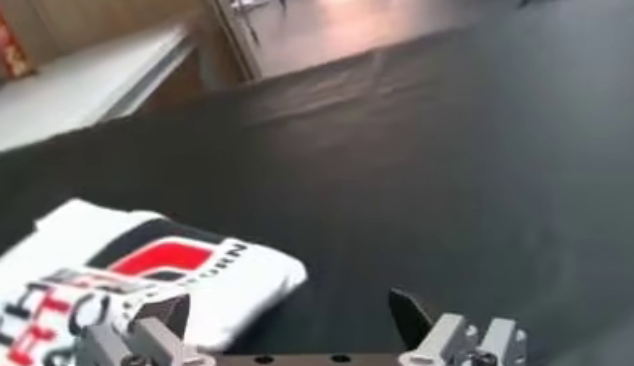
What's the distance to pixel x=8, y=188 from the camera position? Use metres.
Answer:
0.663 metres
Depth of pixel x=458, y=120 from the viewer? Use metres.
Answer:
0.412 metres
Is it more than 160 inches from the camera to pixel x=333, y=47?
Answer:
no
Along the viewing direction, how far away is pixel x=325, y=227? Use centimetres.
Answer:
36.2 centimetres
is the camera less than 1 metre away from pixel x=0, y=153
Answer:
yes
